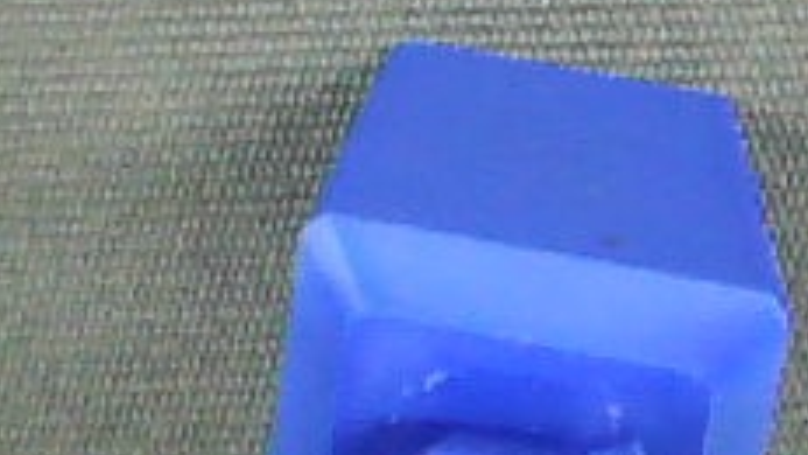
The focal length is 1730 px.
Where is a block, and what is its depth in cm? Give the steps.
Pixel: (533, 358)
Endpoints: (289, 341), (767, 426)
Apparent span = sqrt((767 - 289)**2 + (426 - 341)**2) = 485 px
Real span ~ 4.4 cm
Depth = focal length * real span / apparent span = 1730 * 4.4 / 485 = 15.7 cm
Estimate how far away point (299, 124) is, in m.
0.232
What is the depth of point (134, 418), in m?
0.244
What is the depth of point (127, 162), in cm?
23.6
